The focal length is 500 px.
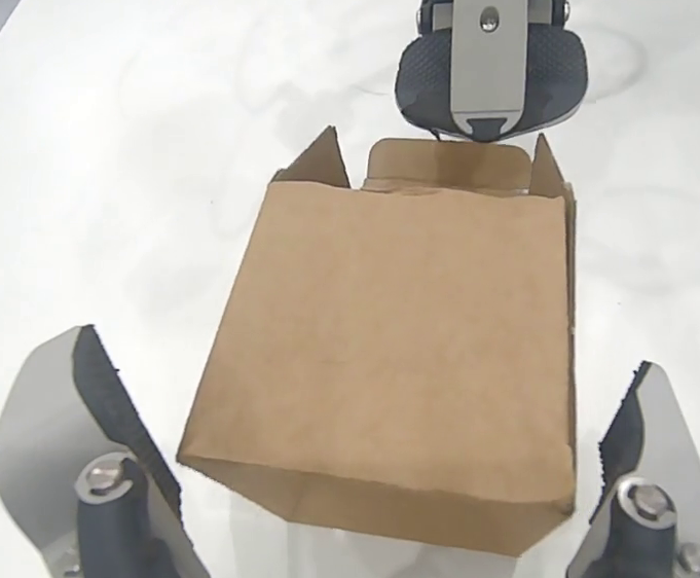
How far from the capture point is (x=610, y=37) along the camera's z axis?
0.293 m

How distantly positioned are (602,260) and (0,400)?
268 millimetres

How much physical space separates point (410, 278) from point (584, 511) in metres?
0.105

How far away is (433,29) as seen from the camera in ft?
0.536

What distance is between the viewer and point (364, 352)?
10.7 centimetres

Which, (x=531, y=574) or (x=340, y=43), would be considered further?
(x=340, y=43)

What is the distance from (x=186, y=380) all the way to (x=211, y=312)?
0.108ft

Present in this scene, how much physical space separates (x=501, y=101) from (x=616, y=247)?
10.7 centimetres

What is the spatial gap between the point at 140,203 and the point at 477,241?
0.211 m

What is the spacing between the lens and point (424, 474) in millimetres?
88

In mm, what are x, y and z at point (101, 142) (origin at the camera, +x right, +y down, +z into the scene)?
(-147, -86, 308)

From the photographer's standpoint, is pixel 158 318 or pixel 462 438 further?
pixel 158 318

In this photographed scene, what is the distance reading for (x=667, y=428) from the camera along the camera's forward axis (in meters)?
0.091

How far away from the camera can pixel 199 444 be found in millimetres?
101

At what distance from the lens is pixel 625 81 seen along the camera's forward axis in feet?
0.883

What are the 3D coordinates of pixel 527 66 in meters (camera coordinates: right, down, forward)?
(0.053, -0.067, 0.149)

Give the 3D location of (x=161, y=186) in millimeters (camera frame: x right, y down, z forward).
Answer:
(-101, -54, 277)

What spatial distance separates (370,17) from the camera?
338 mm

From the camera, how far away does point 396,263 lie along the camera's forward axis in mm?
119

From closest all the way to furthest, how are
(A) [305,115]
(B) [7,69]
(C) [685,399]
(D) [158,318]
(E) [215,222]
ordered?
(C) [685,399]
(D) [158,318]
(E) [215,222]
(A) [305,115]
(B) [7,69]

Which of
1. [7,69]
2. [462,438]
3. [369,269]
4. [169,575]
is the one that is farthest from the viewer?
[7,69]

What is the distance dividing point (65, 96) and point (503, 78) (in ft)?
1.033
